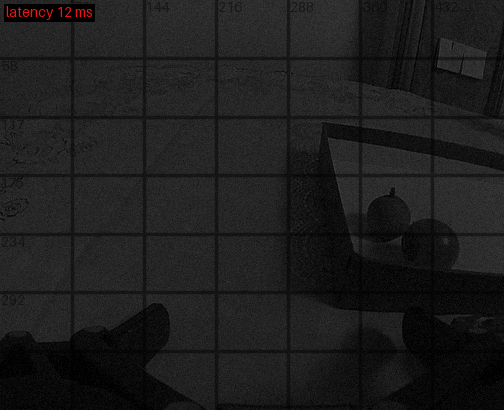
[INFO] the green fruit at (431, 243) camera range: 6.7 inches.
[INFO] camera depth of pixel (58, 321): 5.8 inches.
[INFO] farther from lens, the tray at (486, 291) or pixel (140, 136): Pixel (140, 136).
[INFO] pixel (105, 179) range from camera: 10.7 inches.
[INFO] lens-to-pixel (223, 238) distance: 8.5 inches.
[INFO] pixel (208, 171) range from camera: 11.4 inches.
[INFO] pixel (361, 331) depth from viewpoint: 6.1 inches.
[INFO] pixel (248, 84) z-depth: 21.8 inches.
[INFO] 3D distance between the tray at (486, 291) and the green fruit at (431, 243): 1.6 inches.
